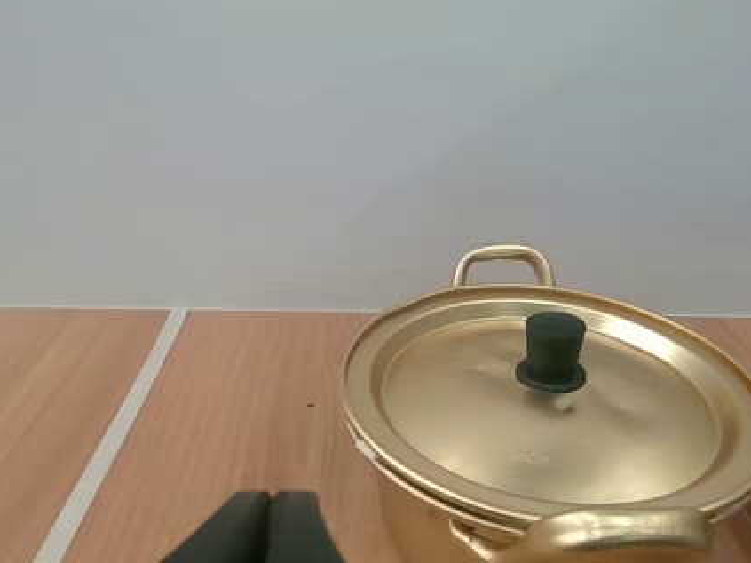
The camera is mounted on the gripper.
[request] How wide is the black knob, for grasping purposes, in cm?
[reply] 2.0cm
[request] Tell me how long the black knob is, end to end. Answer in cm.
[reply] 3.2cm
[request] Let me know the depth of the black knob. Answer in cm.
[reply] 26.9cm
